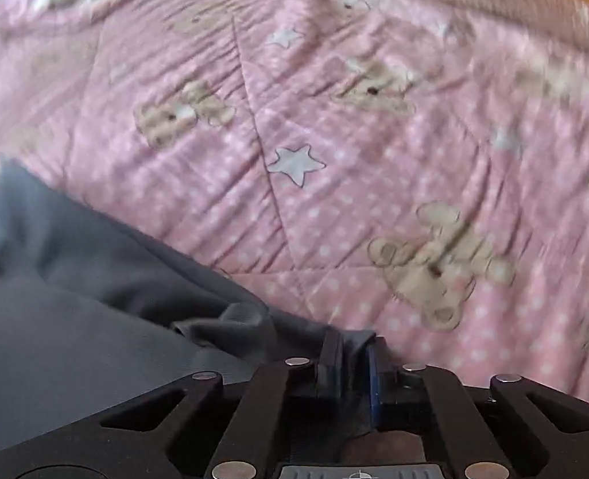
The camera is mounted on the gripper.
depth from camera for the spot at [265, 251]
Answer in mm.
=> 168 mm, roughly.
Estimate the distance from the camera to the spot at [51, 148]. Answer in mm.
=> Somewhere near 220 mm.
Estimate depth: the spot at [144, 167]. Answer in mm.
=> Estimated at 201 mm.
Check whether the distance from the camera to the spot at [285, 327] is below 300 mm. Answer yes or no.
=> yes
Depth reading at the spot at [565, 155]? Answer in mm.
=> Maybe 192 mm.
